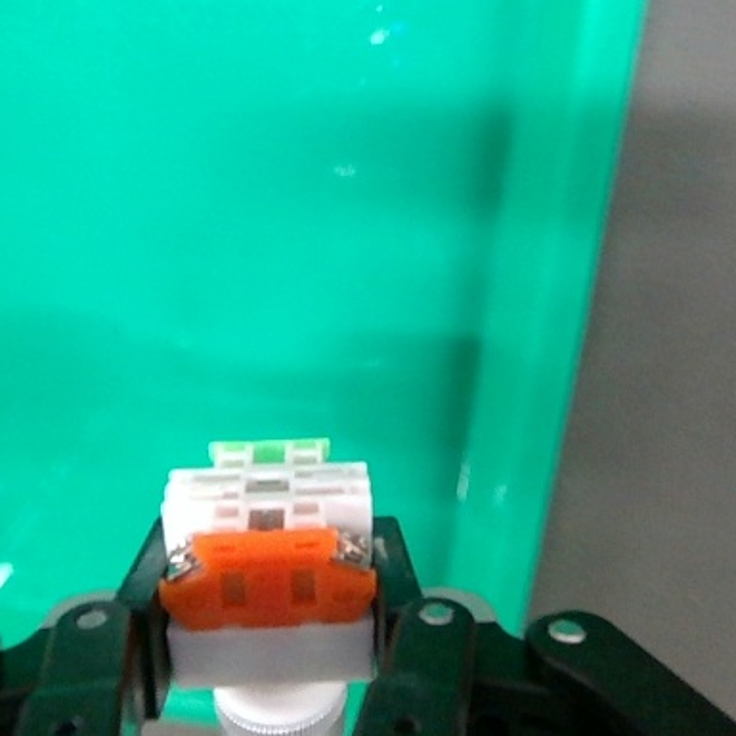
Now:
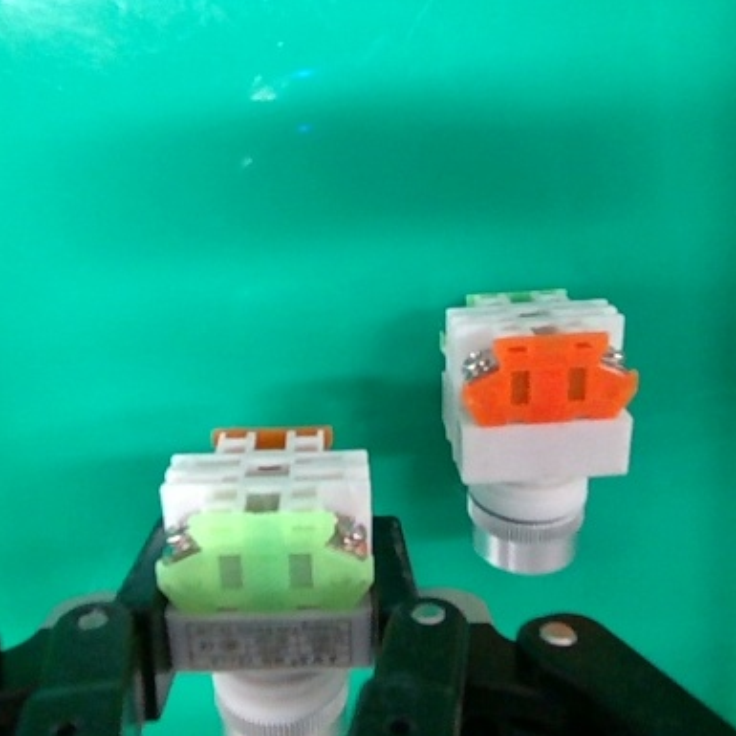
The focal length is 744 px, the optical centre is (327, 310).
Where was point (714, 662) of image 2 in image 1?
[430, 578]
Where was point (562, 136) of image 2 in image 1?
[362, 182]
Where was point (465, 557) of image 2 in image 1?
hidden
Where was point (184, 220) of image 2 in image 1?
[102, 182]
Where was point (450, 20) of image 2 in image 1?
[295, 88]
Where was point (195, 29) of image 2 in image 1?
[127, 58]
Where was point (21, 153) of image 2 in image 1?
[2, 114]
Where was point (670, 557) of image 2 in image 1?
[406, 493]
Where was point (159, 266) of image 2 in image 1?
[81, 209]
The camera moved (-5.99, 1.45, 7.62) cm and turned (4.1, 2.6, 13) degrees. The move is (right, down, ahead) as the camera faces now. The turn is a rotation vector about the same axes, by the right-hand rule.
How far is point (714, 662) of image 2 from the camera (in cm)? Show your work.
In image 1: (430, 578)
Lens distortion: small
Corrected for the turn = (430, 578) rotated by (-4.1, -2.6, -13) degrees = (463, 610)
Shift in x = 463 - 714 = -251 px
Pixels from centre = 463 - 327 = 136 px
Depth = (focal length * move right - pixels from centre * move ahead) / shift = (744 * (-5.99) - 136 * 7.62) / (-251) = (-4456.56 - 1036.32) / (-251) = -5492.88 / (-251) = 21.9 cm
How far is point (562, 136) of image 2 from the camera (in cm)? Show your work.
In image 1: (362, 182)
Lens distortion: small
Corrected for the turn = (362, 182) rotated by (-4.1, -2.6, -13) degrees = (305, 235)
Shift in x = 305 - 562 = -257 px
Pixels from centre = 305 - 327 = -22 px
Depth = (focal length * move right - pixels from centre * move ahead) / shift = (744 * (-5.99) - (-22) * 7.62) / (-257) = (-4456.56 - (-167.64)) / (-257) = -4288.92 / (-257) = 16.7 cm
